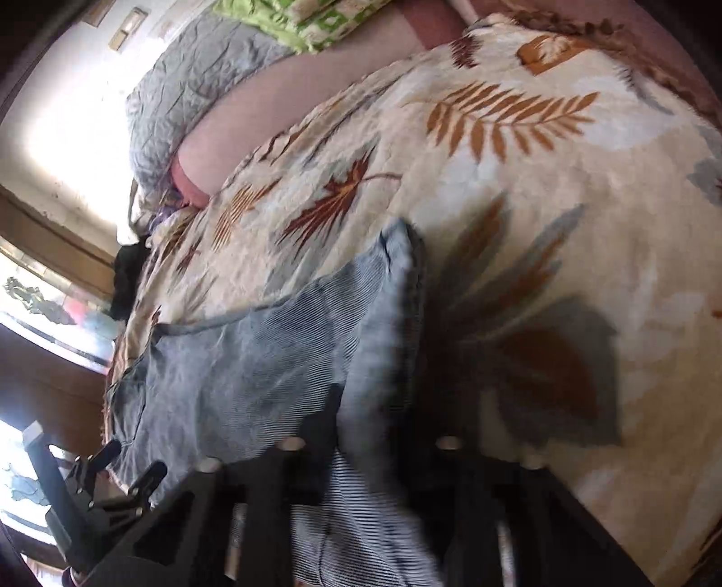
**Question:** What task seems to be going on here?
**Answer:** A gripper seems to be picking up or folding a piece of clothing.

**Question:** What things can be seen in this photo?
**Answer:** There is a grey-blue garment, a leaf-patterned cloth, a long pink cushion, a grey quilted item, a green patterned item and black gripper parts.

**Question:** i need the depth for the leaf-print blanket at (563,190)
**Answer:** 0.109 m.

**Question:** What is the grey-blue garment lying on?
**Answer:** It is lying on a cream cloth printed with brown and grey leaves.

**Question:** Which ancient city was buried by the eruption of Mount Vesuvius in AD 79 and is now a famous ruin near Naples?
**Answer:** The city was Pompeii.

